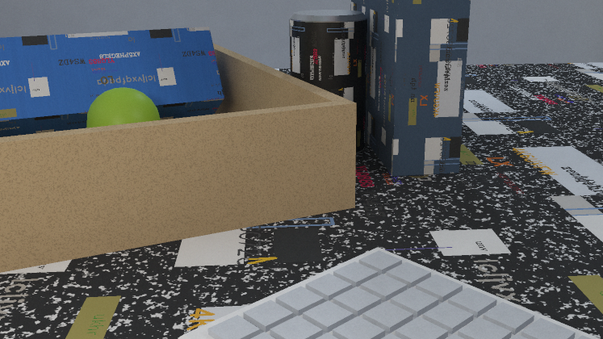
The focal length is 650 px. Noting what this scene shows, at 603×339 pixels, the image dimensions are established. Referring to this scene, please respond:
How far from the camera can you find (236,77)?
2.062ft

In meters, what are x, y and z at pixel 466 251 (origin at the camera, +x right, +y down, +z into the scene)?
(0.099, 0.049, 0.385)

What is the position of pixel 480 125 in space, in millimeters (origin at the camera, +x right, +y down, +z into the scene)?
(185, -46, 665)

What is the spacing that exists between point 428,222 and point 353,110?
9.0 centimetres

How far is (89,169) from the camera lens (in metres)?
0.37

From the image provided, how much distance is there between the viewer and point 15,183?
360 millimetres

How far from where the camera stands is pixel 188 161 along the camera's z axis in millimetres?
396

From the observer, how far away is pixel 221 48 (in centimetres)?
68.9

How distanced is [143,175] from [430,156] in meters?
0.23

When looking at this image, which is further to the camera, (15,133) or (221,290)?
(15,133)

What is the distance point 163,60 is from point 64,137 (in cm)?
25.1

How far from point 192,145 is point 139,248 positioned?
0.07m

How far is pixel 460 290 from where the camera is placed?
312 millimetres

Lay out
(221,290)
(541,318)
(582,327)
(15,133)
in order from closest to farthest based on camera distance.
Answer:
1. (541,318)
2. (582,327)
3. (221,290)
4. (15,133)

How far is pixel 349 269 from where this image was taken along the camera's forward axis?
329 millimetres

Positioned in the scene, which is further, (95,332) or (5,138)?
(5,138)

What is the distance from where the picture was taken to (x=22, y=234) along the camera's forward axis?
369mm

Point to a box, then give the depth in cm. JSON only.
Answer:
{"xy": [94, 65], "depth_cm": 57.8}
